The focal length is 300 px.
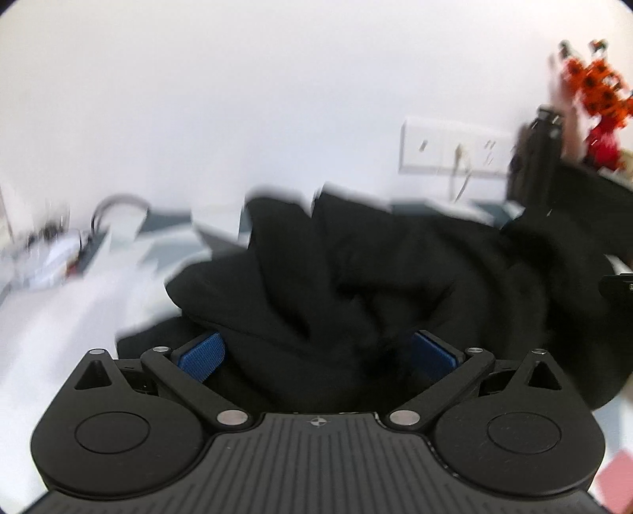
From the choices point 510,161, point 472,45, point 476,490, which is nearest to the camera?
point 476,490

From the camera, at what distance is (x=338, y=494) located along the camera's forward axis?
0.039 meters

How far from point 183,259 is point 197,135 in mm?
238

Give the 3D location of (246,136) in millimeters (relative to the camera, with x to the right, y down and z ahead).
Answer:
(-123, -212, 450)

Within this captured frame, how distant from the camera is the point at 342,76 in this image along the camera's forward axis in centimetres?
42.5

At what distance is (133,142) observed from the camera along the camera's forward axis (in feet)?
1.326

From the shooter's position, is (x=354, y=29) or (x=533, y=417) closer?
(x=533, y=417)

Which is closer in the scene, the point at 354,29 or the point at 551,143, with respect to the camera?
the point at 354,29

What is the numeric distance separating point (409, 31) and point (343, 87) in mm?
179

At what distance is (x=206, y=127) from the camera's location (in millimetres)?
427

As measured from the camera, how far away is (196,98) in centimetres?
39.6

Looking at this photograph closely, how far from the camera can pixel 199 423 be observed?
5.6cm

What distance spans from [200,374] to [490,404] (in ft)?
0.347

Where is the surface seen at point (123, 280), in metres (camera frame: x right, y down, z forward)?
(-0.232, 0.022, 0.288)

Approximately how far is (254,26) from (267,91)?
0.399 feet

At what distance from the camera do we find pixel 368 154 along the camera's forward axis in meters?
0.507

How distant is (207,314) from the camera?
0.416ft

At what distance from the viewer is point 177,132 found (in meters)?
0.418

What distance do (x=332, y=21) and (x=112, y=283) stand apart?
0.512m

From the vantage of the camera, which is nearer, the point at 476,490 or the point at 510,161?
the point at 476,490

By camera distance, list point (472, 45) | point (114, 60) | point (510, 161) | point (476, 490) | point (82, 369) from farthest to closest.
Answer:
point (510, 161) > point (472, 45) > point (114, 60) > point (82, 369) > point (476, 490)

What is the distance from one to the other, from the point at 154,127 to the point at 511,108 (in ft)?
2.432

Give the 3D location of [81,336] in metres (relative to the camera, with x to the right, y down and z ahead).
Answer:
(-0.234, 0.073, 0.209)
